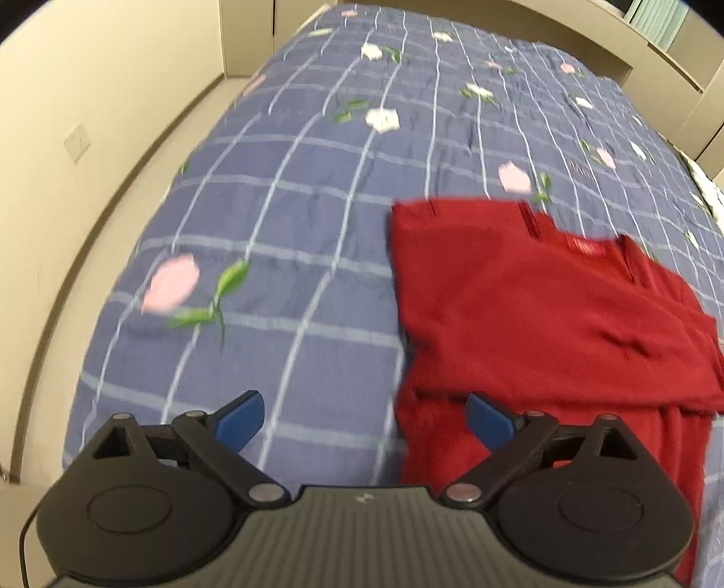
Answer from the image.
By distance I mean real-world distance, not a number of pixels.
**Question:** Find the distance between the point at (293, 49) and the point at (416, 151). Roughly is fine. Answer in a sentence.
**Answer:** Measured in 3D, the distance from the point at (293, 49) to the point at (416, 151) is 0.38 m.

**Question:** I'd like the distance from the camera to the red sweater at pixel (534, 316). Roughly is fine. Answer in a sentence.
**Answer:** The distance between the lens and the red sweater at pixel (534, 316) is 0.24 m.

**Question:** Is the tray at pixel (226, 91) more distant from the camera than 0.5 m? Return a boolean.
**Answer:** I can't find the tray in this picture.

